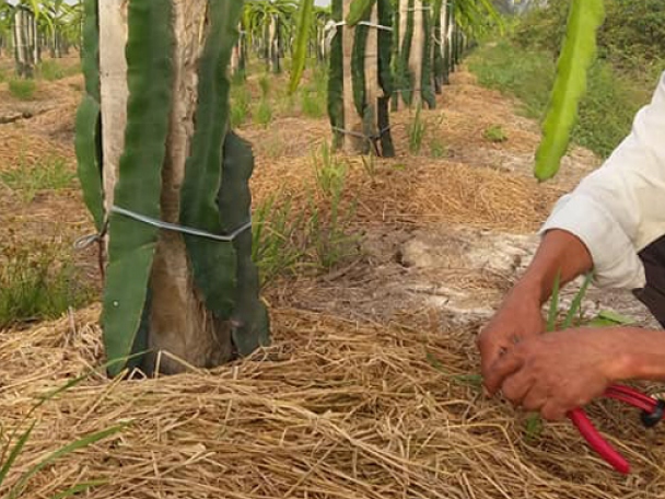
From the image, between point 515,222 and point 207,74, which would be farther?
point 515,222

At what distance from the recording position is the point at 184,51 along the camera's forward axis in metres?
1.63

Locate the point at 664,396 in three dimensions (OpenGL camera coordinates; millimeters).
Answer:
(627, -276, -1771)

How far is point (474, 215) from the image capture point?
4.47m

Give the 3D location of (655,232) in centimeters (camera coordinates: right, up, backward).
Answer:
(71, 4, -203)

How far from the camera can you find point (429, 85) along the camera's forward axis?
8.57 metres

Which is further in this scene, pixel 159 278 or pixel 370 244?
pixel 370 244

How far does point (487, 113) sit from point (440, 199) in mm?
5005

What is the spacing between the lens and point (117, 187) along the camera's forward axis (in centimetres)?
162

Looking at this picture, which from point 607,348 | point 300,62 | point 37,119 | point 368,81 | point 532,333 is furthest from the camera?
point 37,119

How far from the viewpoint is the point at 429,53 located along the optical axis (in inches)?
334

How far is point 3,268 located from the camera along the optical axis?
2.88 meters

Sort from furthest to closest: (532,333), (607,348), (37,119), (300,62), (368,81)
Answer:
(37,119), (368,81), (300,62), (532,333), (607,348)

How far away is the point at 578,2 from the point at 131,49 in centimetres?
74

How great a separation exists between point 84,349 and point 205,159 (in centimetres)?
47

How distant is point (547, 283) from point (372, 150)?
3.53 meters

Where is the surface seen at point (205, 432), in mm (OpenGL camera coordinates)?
(-213, -304, -1553)

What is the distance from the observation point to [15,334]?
1985 millimetres

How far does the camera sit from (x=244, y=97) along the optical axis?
8591 millimetres

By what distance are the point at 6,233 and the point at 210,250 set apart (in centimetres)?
257

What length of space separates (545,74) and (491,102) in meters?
3.05

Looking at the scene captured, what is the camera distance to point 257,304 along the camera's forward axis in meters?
1.86
